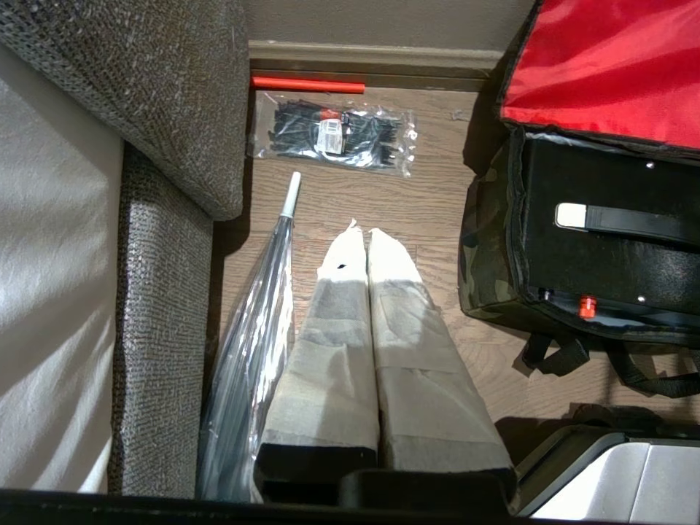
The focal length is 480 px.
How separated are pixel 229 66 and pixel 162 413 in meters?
0.33

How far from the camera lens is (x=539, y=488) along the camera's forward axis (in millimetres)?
404

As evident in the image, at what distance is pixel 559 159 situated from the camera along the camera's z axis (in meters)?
0.55

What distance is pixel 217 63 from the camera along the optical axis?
16.00 inches

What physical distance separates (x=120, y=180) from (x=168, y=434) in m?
0.22

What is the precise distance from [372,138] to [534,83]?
23.2cm

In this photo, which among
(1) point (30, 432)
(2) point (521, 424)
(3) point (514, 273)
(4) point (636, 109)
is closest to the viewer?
(1) point (30, 432)

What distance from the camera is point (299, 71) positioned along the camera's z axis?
69.0cm

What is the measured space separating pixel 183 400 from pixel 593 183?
1.633 feet

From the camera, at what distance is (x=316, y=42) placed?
0.64m

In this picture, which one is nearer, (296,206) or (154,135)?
(154,135)

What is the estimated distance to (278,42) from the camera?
644mm

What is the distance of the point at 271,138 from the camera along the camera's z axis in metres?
0.70

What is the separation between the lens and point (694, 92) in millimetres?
571

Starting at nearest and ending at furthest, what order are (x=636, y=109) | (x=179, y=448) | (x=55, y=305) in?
(x=55, y=305), (x=179, y=448), (x=636, y=109)

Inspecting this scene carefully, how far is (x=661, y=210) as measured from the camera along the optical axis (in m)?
0.55

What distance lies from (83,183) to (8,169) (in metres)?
0.07

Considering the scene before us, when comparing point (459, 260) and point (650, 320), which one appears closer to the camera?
point (650, 320)

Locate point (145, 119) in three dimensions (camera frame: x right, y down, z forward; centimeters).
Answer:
(-12.2, -8.5, 27.2)

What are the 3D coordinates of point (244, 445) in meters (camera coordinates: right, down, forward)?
(-0.129, 0.221, 0.555)

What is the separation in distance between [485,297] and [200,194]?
14.06 inches

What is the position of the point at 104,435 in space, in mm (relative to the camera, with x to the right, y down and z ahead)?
(-158, 111, 290)
